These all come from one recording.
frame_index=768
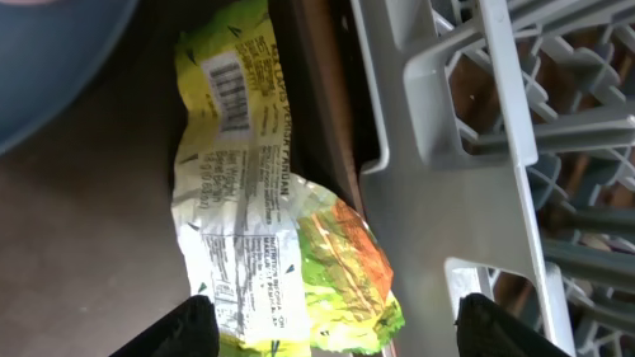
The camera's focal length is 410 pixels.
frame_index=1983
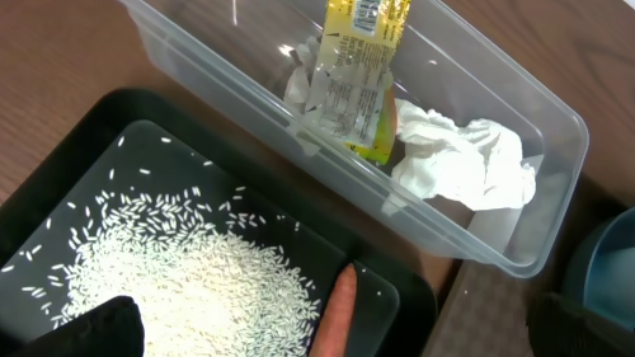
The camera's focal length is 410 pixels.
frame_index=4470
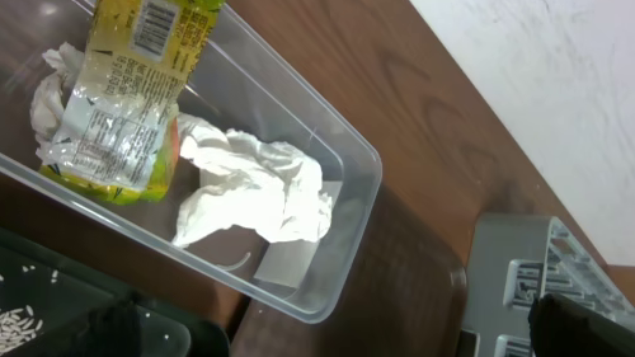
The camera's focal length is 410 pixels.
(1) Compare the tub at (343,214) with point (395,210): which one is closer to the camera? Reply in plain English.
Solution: The closer one is the tub at (343,214).
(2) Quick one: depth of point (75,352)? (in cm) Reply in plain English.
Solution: Looks like 7.8 centimeters.
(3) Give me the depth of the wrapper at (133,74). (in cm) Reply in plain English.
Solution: That's 21.7 centimeters.
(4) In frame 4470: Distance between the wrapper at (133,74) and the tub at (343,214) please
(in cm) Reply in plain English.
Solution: Somewhere around 16.8 centimeters.
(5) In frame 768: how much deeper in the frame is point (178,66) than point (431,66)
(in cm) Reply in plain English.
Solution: About 2.8 centimeters further away.
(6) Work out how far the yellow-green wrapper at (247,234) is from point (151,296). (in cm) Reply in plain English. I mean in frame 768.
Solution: Approximately 5.9 centimeters.
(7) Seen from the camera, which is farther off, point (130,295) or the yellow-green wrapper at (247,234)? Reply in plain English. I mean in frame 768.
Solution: I'd go with point (130,295).
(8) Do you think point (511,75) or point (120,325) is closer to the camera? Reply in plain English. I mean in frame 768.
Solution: Should be point (511,75).
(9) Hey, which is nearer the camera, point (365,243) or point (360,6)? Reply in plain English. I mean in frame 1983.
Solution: The nearer one is point (360,6).
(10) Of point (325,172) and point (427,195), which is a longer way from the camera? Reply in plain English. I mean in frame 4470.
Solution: Point (427,195) is further away.
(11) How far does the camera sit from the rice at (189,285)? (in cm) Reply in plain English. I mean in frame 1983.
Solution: Looks like 28.8 centimeters.
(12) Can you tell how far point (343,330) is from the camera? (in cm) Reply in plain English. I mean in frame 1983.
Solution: I'd say 29.4 centimeters.
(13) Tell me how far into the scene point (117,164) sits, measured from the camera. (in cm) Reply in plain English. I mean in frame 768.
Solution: That's 16.9 centimeters.
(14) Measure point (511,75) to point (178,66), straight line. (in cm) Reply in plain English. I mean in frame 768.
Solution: About 12.4 centimeters apart.
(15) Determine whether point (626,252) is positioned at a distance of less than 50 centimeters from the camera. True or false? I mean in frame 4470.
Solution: False.
